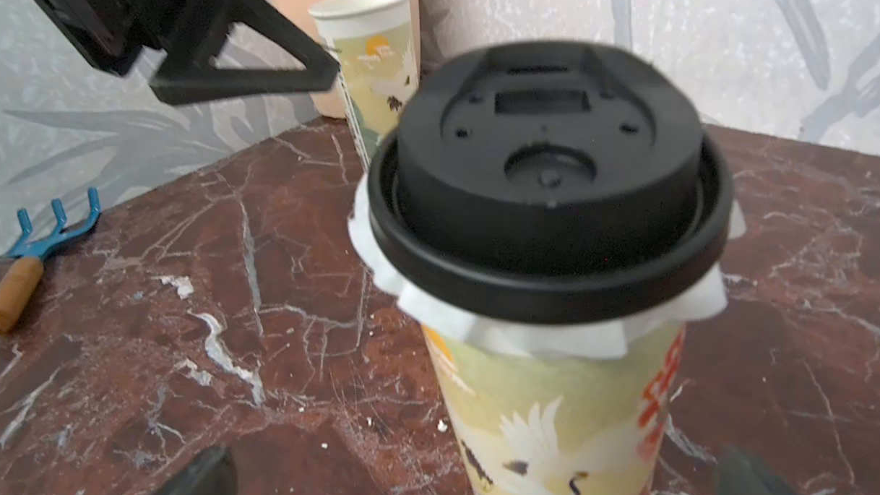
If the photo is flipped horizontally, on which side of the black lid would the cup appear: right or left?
right
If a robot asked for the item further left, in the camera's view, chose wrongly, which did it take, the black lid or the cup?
the black lid
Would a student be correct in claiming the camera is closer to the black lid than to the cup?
yes
